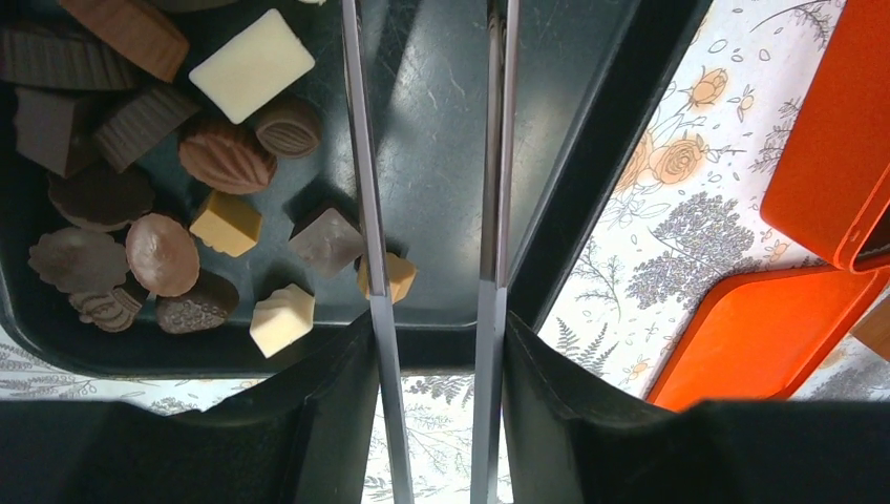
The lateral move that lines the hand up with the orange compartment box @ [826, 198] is 21.0 cm right.
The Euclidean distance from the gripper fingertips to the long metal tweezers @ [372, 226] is 4.0 cm.
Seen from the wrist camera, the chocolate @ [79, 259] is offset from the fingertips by 13.6 cm left.
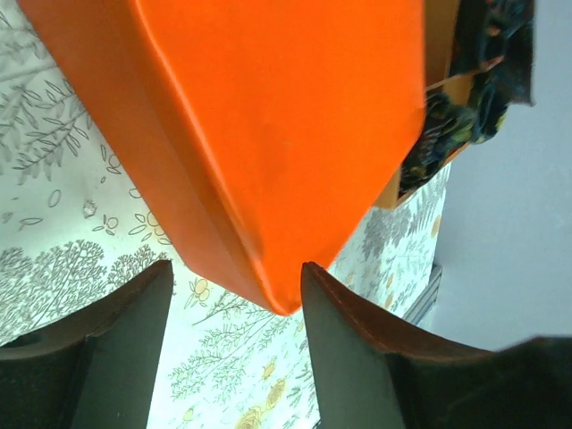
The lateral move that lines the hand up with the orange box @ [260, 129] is 0.9 cm right.
